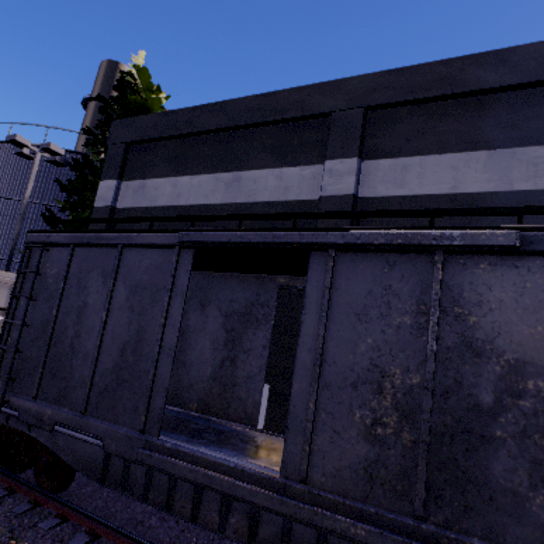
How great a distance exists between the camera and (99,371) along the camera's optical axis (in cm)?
748

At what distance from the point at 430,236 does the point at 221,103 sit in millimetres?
11055

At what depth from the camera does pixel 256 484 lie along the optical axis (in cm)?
570

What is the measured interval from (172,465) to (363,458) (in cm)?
264

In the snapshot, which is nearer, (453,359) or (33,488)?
(453,359)

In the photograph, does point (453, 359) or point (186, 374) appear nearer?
point (453, 359)

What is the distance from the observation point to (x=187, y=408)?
998cm

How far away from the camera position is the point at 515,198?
389 inches

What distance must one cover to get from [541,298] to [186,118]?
13.0m

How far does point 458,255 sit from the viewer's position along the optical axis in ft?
17.1

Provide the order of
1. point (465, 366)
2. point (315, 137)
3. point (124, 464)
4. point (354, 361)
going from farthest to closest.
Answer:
point (315, 137) → point (124, 464) → point (354, 361) → point (465, 366)

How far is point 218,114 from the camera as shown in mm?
14365

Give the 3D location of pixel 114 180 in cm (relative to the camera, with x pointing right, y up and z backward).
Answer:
(-574, 335, -1613)

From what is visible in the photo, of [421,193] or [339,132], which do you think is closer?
[421,193]

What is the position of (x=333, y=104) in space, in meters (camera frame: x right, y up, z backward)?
(1.69, 4.64, -12.36)

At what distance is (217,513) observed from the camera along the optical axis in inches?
239

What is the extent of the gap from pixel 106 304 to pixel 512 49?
10493 mm

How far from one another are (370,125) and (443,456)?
926cm

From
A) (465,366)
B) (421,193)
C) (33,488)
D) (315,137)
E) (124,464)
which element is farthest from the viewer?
(315,137)

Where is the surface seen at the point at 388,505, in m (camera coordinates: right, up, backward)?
(1.26, -2.52, -4.97)

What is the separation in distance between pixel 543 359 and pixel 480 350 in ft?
1.88

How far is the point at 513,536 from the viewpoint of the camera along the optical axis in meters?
4.41

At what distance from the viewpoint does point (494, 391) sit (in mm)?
4754
